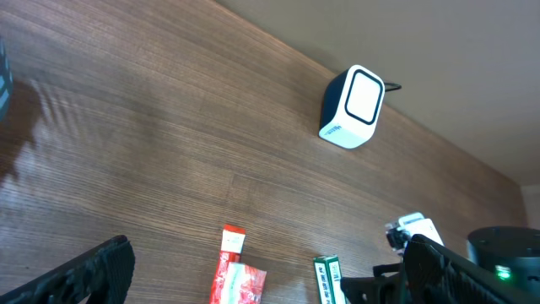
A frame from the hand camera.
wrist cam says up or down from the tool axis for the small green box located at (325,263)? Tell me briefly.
Direction: down.

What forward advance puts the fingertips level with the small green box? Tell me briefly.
0.221 metres ahead.

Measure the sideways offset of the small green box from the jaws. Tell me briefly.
For the small green box: 0.081 metres to the right.

